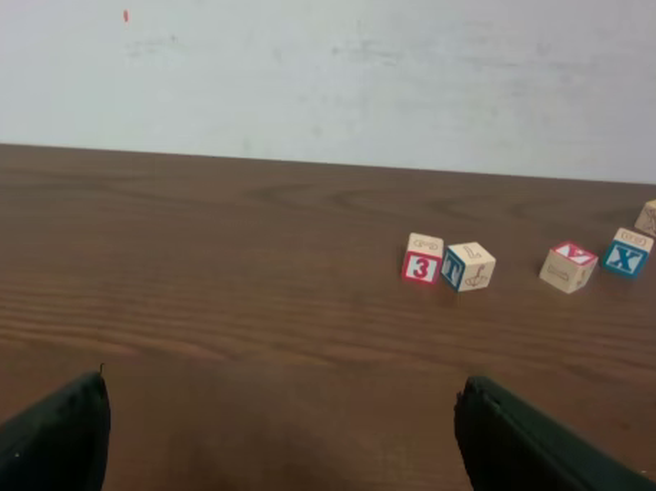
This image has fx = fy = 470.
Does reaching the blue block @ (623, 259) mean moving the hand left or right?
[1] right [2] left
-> 1
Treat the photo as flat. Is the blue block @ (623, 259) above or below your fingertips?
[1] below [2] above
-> 2
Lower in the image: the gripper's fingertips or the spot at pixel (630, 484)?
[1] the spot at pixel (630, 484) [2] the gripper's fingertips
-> 1
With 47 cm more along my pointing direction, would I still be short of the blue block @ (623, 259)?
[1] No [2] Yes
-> 1
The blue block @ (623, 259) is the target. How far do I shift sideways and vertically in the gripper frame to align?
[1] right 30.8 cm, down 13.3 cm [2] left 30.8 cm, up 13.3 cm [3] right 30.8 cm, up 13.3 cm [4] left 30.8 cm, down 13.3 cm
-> 1
